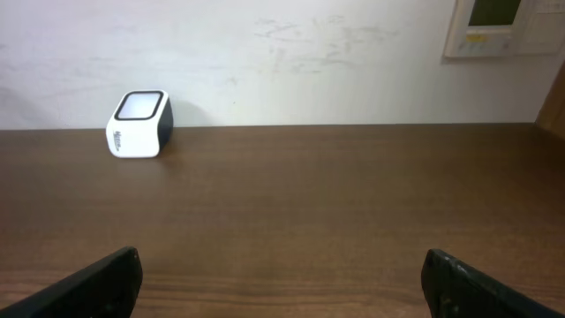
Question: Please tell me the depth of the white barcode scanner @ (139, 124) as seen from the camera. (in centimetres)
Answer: 49.2

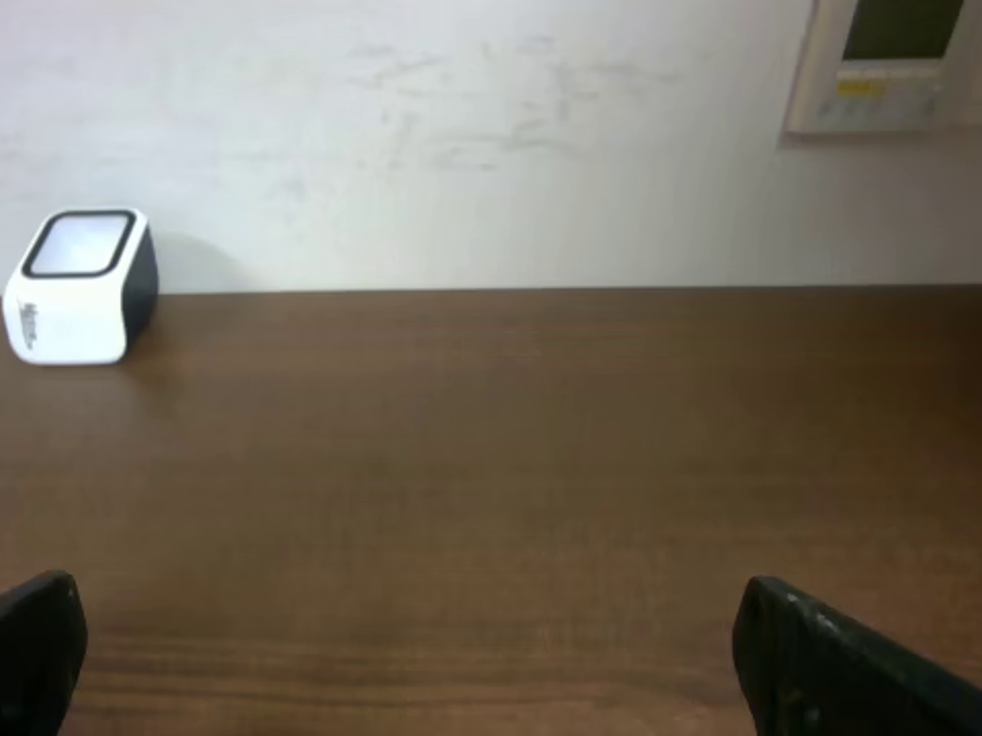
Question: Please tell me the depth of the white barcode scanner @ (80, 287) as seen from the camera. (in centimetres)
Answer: 49.2

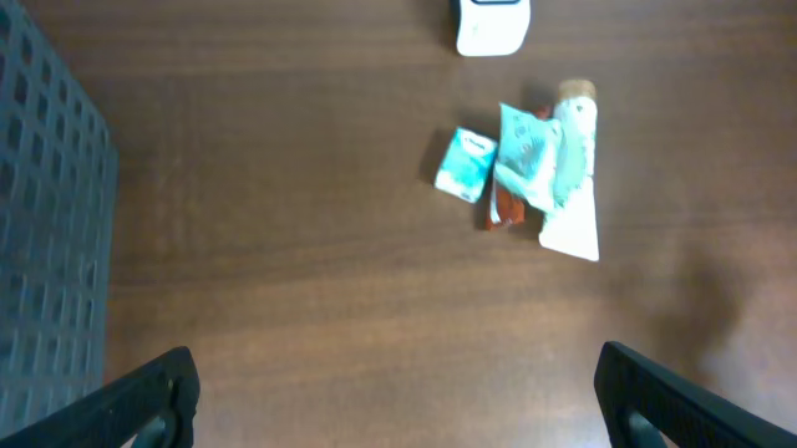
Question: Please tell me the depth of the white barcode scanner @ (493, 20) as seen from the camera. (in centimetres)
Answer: 50.3

